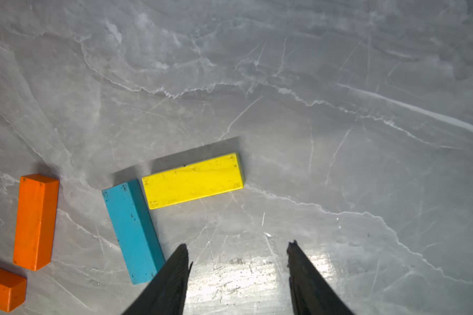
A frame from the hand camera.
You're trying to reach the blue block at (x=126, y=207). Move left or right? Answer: Left
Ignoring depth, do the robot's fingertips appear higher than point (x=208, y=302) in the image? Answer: Yes
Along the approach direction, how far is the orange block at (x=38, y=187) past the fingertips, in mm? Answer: 79 mm
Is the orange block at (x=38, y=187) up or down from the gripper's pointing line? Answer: Down
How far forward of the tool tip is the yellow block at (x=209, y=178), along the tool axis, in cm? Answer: 7 cm
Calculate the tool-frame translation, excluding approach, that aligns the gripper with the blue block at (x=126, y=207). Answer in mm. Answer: Left 105 mm, then down 28 mm
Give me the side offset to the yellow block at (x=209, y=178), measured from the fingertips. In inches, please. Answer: Left 1 in
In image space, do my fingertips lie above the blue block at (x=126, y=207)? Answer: No
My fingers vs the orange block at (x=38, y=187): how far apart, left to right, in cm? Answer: Left 20 cm
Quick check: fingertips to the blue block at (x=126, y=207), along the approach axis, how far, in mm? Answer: 64 mm
